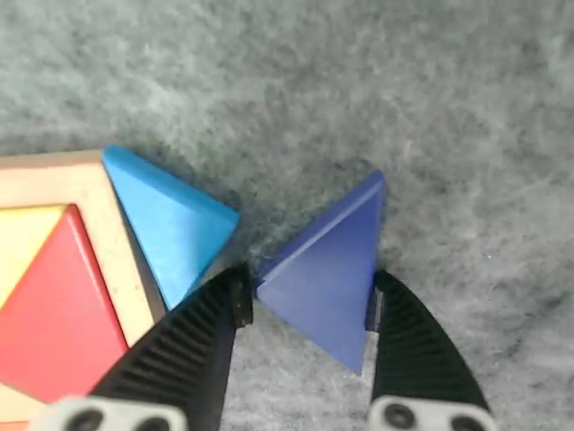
- the dark blue triangle near (327,279) camera range (centimeters): 11.2
- the light blue triangle near (171,229) to the spot at pixel (300,258) dist (centimeters): 3.4
- 3D dist the spot at pixel (437,17) to the dark blue triangle near (327,279) (centimeters): 6.7
- the light blue triangle near (171,229) range from camera (centimeters): 10.3
- straight-line distance the spot at pixel (167,350) to the spot at pixel (468,134) (centimeters): 8.3
- depth reading for the spot at pixel (167,350) (centimeters): 8.9
- lens-to-spot at pixel (494,152) distance (centimeters): 9.5
- larger camera distance the spot at pixel (437,17) or the spot at pixel (414,301): spot at pixel (414,301)
